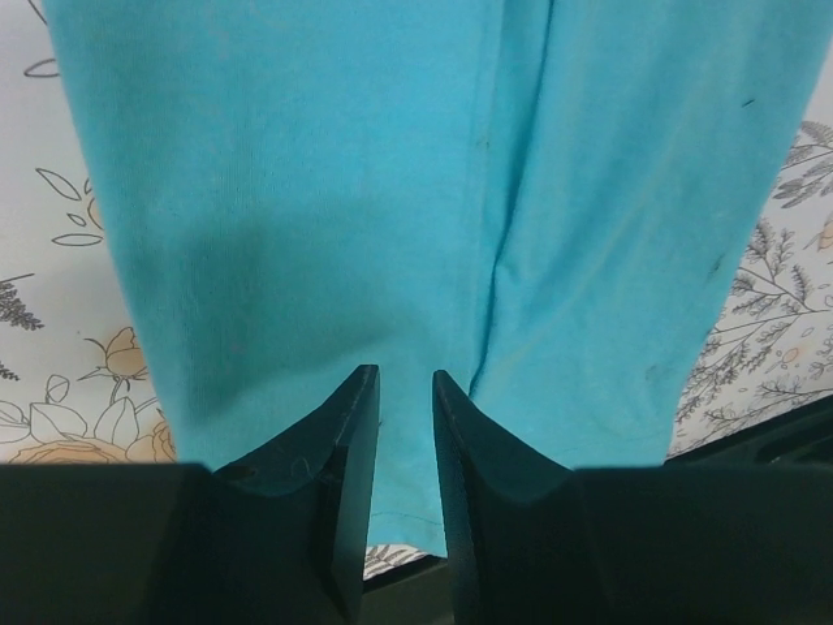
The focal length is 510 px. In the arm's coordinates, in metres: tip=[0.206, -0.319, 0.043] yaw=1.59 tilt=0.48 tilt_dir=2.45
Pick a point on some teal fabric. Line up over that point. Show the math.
Teal fabric: at (508, 194)
Where the gripper would land: (380, 339)
Error right in the picture ≈ 0.041 m
Error up in the picture ≈ 0.045 m
Picture right, in the arm's axes = (cos(yaw), sin(yaw)) = (cos(1.59), sin(1.59)) = (-0.019, 1.000)
Picture up, in the arm's axes = (-sin(yaw), cos(yaw)) = (-1.000, -0.019)
Move = error right × picture right + error up × picture up = 0.041 × (-0.019, 1.000) + 0.045 × (-1.000, -0.019) = (-0.046, 0.040) m
Target = tip + move = (0.206, -0.319) + (-0.046, 0.040) = (0.160, -0.279) m
Distance to move = √((-0.046)² + 0.040²) = 0.061 m
Lined up before the move (within 0.02 m)? 0.061 ≥ 0.02, so no
